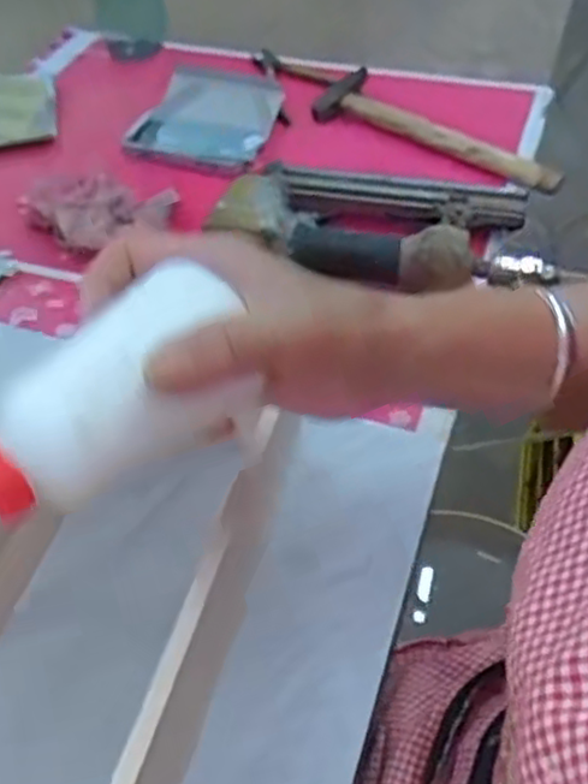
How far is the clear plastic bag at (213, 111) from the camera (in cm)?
79.6
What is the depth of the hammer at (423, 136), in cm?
73.7
